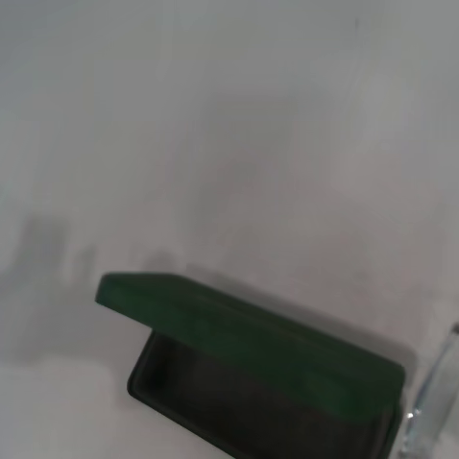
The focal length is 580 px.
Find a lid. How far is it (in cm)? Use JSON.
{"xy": [326, 373], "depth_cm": 24.1}
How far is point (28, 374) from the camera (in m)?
0.42
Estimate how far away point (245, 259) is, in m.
0.36
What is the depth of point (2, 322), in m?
0.44
